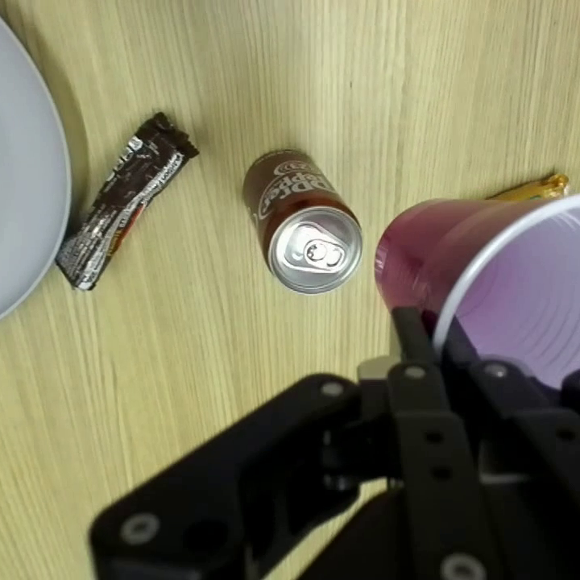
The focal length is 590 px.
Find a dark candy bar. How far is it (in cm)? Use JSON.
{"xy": [126, 204], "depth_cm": 38.2}
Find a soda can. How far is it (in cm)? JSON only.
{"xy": [303, 221], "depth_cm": 31.5}
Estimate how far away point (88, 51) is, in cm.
34.9
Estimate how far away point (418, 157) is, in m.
0.42
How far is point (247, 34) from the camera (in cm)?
36.2
